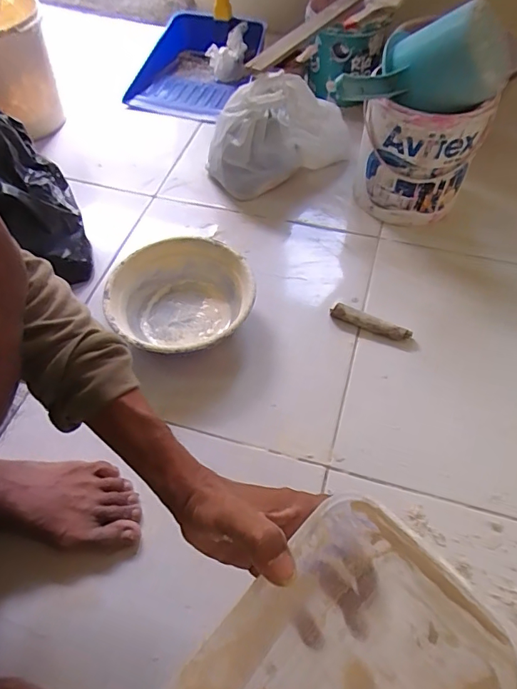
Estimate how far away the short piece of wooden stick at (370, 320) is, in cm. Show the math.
Opposite edges: (330, 307), (409, 339)
True size ≈ 11.8 cm
Size in the image = √((409 − 330)² + (339 − 307)²) = 85 px
Focal length ≈ 470 px
Distance = focal length × true size ÷ size in the image = 470 × 11.8 ÷ 85 = 65.2 cm
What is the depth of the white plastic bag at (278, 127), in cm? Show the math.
Opposite edges: (206, 168), (340, 111)
True size ≈ 25.1 cm
Size in the image = √((340 − 206)² + (168 − 111)²) = 146 px
Distance = focal length × true size ÷ size in the image = 470 × 25.1 ÷ 146 = 80.8 cm
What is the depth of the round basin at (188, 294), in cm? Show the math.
Opposite edges: (102, 294), (255, 294)
True size ≈ 21.3 cm
Size in the image = 255 − 102 = 153 px
Distance = focal length × true size ÷ size in the image = 470 × 21.3 ÷ 153 = 65.4 cm
